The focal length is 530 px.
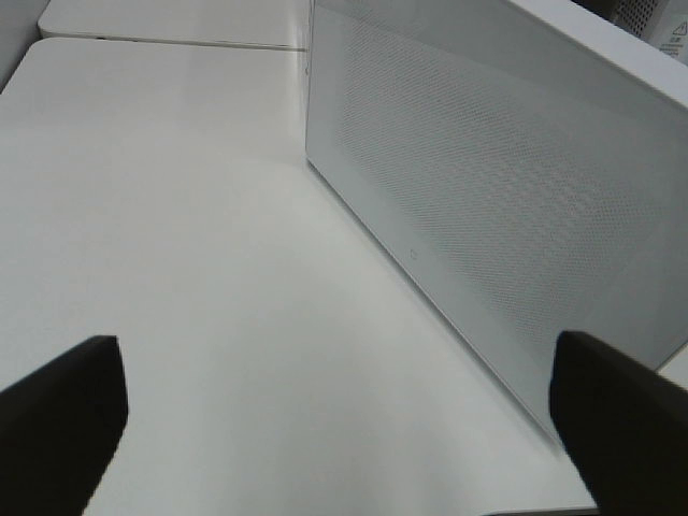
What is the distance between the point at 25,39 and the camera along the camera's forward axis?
652mm

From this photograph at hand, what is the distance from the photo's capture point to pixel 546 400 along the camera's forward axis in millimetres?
352

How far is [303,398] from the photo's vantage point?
0.37 metres

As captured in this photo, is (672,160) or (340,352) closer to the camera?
(672,160)

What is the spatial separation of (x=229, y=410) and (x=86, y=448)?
0.27 meters

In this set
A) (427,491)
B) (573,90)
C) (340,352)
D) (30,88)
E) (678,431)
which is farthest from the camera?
(30,88)

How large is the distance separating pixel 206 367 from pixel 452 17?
282mm

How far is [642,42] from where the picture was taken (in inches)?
9.81

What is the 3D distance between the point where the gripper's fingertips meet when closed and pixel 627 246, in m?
0.20

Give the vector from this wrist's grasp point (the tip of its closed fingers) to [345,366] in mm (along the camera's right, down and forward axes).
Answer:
(3, 65, 271)

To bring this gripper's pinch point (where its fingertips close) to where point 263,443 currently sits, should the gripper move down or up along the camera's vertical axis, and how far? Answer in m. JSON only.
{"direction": "down", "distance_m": 0.105}

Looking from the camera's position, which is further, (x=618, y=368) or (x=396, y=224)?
(x=396, y=224)

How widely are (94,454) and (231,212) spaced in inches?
15.32

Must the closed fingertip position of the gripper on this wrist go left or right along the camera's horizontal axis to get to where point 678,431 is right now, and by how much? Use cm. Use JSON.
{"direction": "right", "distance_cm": 5.1}

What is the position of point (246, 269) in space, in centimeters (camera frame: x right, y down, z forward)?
(-8.0, 2.9, 44.4)

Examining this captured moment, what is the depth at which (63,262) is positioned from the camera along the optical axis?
435mm

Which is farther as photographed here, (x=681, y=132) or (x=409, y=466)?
(x=409, y=466)

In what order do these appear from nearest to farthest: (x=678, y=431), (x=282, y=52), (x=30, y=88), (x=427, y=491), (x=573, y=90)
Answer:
(x=678, y=431)
(x=573, y=90)
(x=427, y=491)
(x=30, y=88)
(x=282, y=52)

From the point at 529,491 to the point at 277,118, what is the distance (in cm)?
42.4

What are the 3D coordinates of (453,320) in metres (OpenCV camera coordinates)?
(0.088, 0.068, 0.418)

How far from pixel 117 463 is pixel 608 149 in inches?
13.09

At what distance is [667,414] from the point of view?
0.277 ft

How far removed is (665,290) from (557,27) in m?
0.13

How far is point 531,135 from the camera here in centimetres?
28.4

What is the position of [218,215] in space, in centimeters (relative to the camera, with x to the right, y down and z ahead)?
(-11.2, -1.7, 48.2)

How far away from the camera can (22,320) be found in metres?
0.40

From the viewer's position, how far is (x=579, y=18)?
0.26 metres
